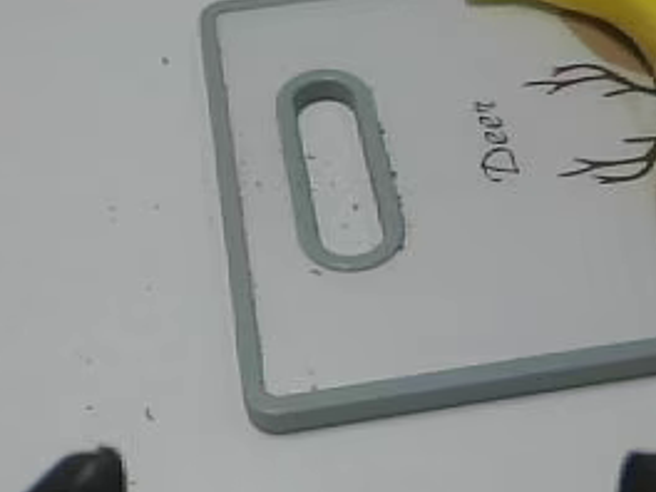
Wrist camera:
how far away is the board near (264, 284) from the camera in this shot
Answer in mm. About 450 millimetres from the camera.
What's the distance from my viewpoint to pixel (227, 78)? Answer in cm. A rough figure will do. The depth is 53 centimetres.
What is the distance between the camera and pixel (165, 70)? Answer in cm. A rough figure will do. 53 centimetres from the camera.
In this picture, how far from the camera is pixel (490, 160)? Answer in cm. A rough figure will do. Depth: 48 centimetres.
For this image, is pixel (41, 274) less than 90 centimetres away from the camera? Yes.
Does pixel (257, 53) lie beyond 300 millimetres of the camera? Yes.
